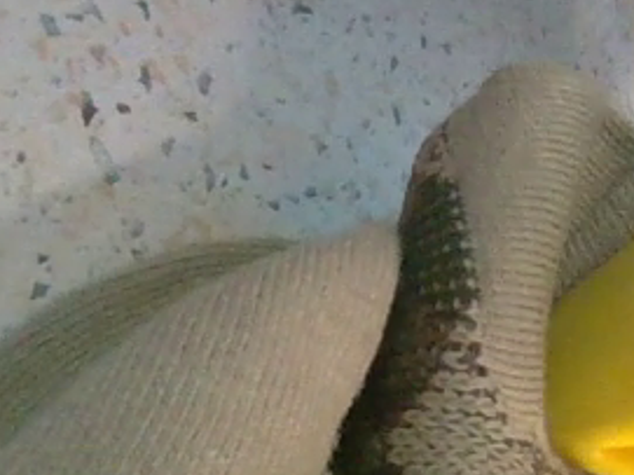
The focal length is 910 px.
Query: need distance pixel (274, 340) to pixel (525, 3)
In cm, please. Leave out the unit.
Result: 12.4
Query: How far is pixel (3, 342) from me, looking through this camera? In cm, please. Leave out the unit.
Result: 8.9
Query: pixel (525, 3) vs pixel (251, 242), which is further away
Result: pixel (525, 3)
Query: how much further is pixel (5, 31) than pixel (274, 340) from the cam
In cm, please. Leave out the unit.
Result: 2.2
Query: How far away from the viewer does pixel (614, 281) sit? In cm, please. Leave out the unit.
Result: 8.9
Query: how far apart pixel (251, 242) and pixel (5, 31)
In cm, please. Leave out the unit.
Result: 3.5
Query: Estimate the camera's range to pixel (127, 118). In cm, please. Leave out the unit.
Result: 10.4
